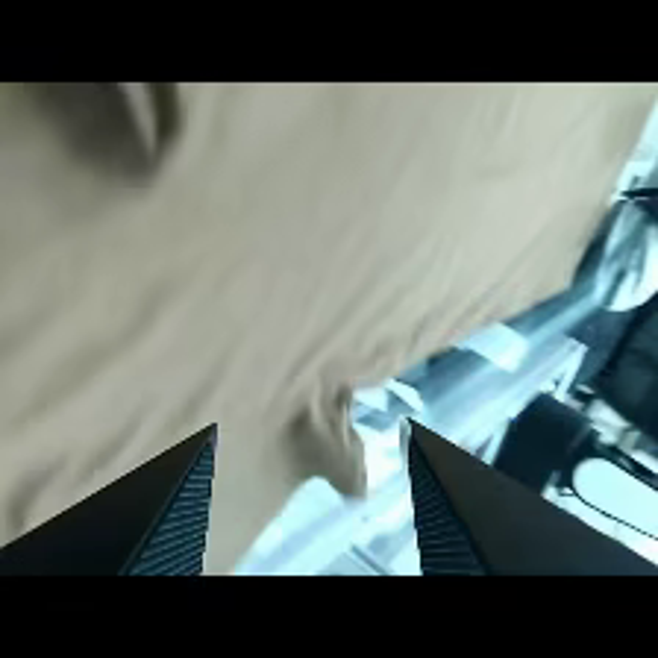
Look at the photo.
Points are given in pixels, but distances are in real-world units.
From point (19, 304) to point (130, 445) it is 3.9 inches.
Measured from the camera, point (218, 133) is 9.8 inches away.
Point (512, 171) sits 18.3 inches from the camera.
